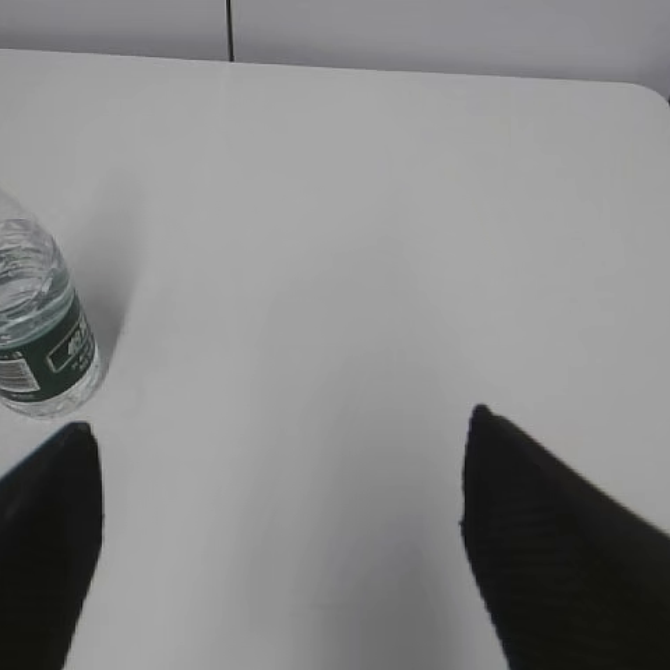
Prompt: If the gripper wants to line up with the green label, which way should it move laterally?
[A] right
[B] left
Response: B

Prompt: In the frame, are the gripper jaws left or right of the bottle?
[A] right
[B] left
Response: A

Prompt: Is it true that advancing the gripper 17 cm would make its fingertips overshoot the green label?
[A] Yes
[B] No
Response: B

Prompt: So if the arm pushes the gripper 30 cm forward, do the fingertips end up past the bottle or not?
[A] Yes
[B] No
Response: A

